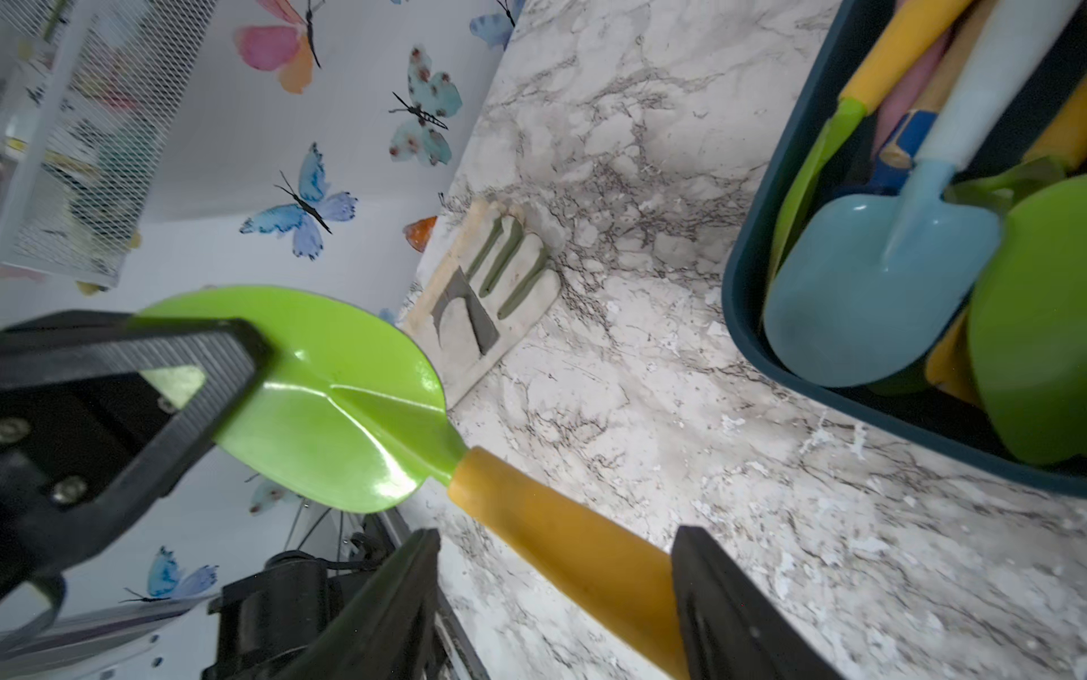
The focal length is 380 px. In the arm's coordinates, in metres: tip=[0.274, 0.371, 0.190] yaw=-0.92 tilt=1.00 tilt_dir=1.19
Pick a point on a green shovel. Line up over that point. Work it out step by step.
Green shovel: at (353, 407)
Spot straight below the gripper: (554, 553)
Offset right in the image ≈ -0.057 m
Offset up in the image ≈ 0.036 m
Image right, in the arm's axes = (cos(yaw), sin(yaw)) = (cos(-0.92), sin(-0.92)) = (0.606, -0.796)
Image up, in the arm's axes = (-sin(yaw), cos(yaw)) = (0.796, 0.606)
Move = offset right × image right + offset up × image up = -0.057 × (0.606, -0.796) + 0.036 × (0.796, 0.606) = (-0.006, 0.067) m
Goal = tip + move = (0.274, 0.371) + (-0.006, 0.067) = (0.268, 0.438) m
Distance to move = √((-0.006)² + 0.067²) = 0.067 m
Already lined up (within 0.02 m)? 0.067 ≥ 0.02, so no
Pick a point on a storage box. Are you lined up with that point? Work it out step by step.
Storage box: at (743, 295)
Spot straight below the gripper: (554, 553)
Offset right in the image ≈ 0.032 m
Offset up in the image ≈ 0.106 m
Image right, in the arm's axes = (cos(yaw), sin(yaw)) = (cos(-0.92), sin(-0.92)) = (0.606, -0.796)
Image up, in the arm's axes = (-sin(yaw), cos(yaw)) = (0.796, 0.606)
Move = offset right × image right + offset up × image up = 0.032 × (0.606, -0.796) + 0.106 × (0.796, 0.606) = (0.104, 0.039) m
Goal = tip + move = (0.274, 0.371) + (0.104, 0.039) = (0.378, 0.410) m
Distance to move = √(0.104² + 0.039²) = 0.111 m
Lined up (within 0.02 m)? 0.111 ≥ 0.02, so no
